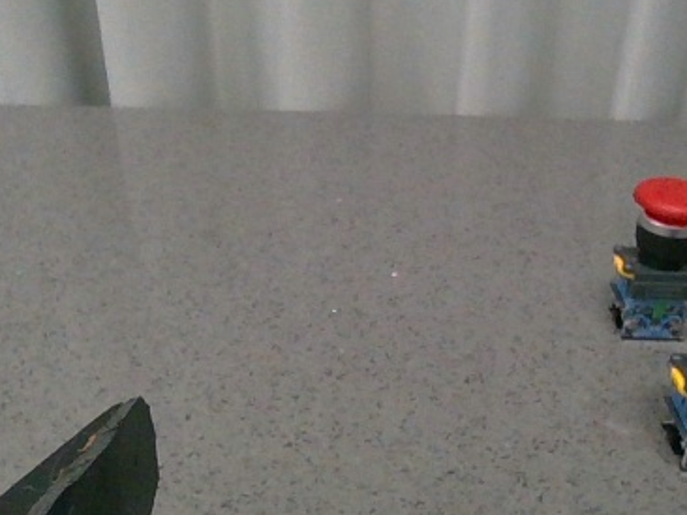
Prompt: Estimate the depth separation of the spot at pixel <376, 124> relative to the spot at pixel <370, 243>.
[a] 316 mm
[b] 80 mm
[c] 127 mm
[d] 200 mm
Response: d

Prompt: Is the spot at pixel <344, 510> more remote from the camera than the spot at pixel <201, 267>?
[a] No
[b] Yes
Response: a

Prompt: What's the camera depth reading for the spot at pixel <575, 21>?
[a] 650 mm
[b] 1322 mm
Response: a

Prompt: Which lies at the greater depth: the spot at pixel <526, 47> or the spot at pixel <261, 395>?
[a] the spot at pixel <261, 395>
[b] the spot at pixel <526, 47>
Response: b

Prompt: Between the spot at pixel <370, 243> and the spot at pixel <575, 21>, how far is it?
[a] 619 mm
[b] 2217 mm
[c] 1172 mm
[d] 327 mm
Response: d

